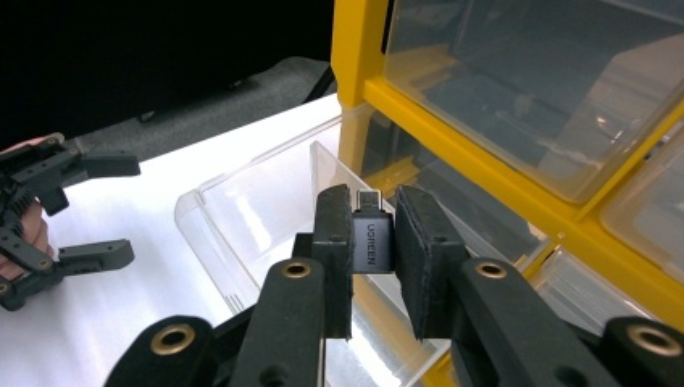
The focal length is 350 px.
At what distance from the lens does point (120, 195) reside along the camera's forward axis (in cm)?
39.5

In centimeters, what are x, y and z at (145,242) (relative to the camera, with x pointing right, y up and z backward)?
(-20.0, -5.1, -35.8)

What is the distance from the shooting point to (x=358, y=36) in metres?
0.172

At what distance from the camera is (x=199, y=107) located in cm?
147.7

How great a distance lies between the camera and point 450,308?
3.07 inches

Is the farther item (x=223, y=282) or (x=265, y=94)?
(x=265, y=94)

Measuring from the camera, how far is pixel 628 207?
11.9 cm

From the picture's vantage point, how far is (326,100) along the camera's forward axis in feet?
1.823

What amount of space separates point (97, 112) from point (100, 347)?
3.929 feet

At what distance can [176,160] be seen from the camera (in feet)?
1.439

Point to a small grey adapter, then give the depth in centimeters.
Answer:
[371,239], 10.3 centimeters

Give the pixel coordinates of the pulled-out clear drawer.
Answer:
[258, 212]

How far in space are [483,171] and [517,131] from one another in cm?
2.2

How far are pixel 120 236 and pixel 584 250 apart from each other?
15.53 inches

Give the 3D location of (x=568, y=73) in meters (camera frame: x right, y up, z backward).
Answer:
(0.077, 0.041, -0.118)

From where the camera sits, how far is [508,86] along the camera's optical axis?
0.450ft

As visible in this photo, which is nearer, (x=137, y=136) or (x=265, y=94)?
(x=137, y=136)

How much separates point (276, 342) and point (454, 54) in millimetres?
140

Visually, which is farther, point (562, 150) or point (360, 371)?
point (360, 371)
